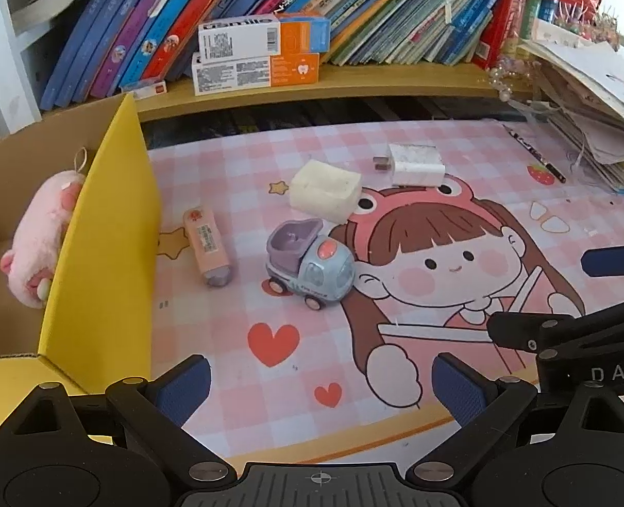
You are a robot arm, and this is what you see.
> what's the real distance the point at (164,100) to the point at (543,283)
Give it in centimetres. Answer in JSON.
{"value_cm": 44.1}
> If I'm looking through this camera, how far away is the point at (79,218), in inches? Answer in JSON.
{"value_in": 6.1}
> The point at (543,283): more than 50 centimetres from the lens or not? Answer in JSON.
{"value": false}
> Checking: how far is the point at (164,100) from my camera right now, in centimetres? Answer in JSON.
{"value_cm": 40.3}
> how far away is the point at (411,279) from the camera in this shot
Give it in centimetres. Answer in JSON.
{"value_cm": 28.7}
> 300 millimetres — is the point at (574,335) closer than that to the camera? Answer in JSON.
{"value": true}
